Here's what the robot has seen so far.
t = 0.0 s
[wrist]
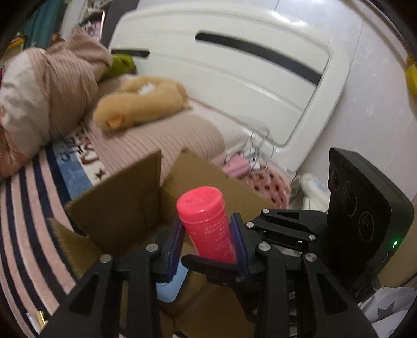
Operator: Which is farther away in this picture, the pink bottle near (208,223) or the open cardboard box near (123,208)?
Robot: I'd go with the open cardboard box.
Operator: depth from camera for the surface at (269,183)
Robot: Somewhere near 47.4 cm.
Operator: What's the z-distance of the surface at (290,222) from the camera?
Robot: 13.8 cm from the camera.
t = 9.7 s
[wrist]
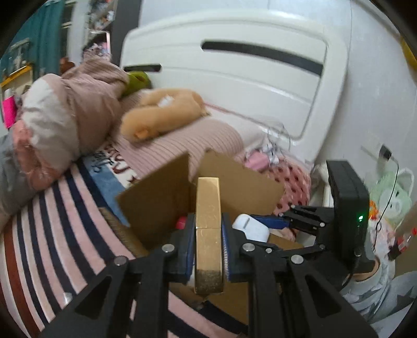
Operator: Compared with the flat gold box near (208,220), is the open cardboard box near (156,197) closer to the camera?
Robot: nope
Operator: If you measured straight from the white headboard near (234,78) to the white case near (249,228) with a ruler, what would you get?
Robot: It's about 59.8 cm.
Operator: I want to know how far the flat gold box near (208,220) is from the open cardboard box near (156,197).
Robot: They're about 14.5 cm apart.
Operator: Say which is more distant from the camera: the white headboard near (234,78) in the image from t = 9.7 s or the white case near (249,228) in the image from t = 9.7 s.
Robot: I'd go with the white headboard.
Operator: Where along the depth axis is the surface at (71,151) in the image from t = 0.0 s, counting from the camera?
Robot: Roughly 36.0 cm.
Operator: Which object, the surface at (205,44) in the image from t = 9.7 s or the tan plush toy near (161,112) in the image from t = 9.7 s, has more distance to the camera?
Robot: Looks like the surface at (205,44) in the image from t = 9.7 s.
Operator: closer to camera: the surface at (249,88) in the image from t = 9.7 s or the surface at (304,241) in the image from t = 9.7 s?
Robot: That would be the surface at (304,241) in the image from t = 9.7 s.
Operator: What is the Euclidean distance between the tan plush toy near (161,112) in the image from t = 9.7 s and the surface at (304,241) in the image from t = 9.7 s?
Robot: About 61.9 cm apart.
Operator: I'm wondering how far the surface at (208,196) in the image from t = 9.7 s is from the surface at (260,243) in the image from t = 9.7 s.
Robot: Close to 9.6 cm.
